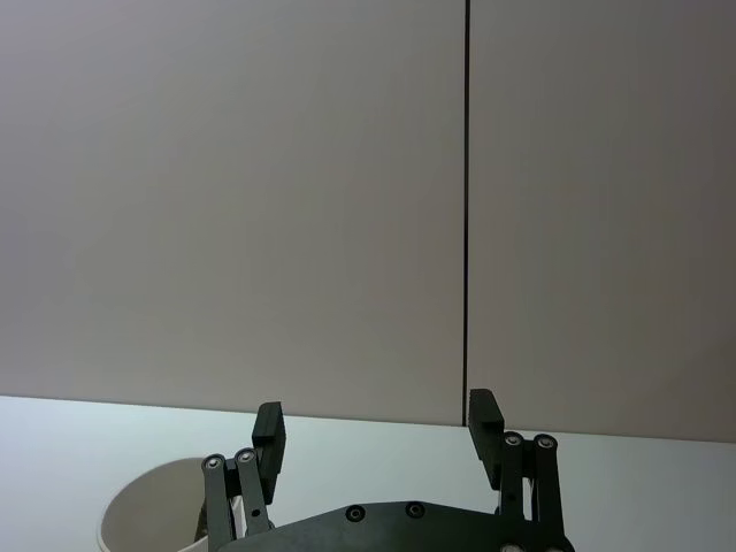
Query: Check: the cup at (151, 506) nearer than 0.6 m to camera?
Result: Yes
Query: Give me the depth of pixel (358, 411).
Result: Roughly 549 mm from the viewpoint.
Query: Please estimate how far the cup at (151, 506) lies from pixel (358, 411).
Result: Roughly 271 mm.
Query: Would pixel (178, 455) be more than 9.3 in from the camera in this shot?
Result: Yes
